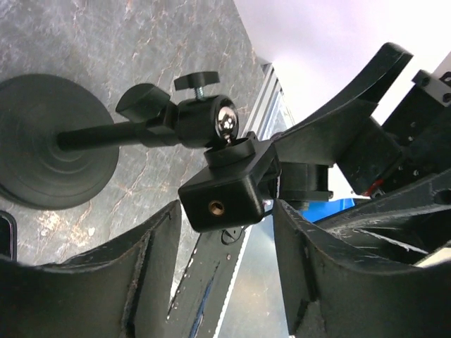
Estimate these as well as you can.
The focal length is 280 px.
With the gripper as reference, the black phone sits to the left.
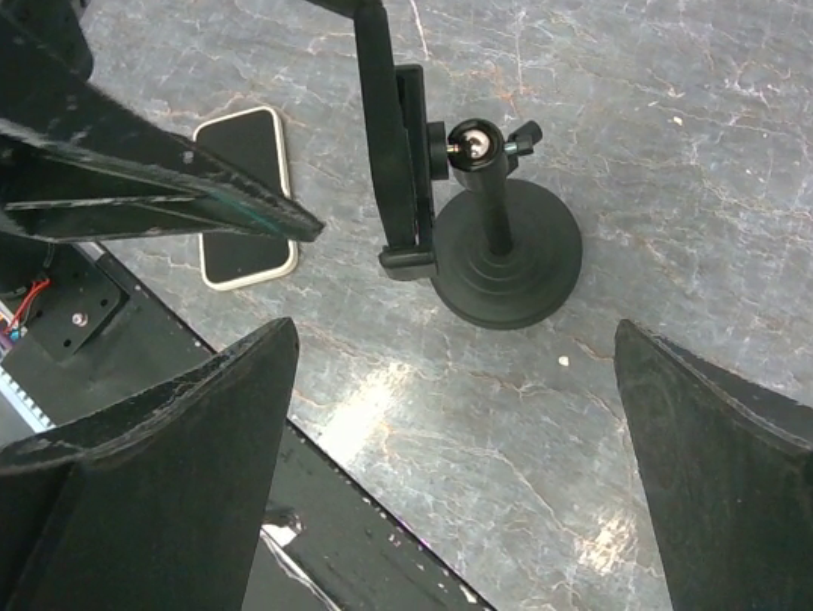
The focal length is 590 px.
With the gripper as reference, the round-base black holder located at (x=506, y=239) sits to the right.
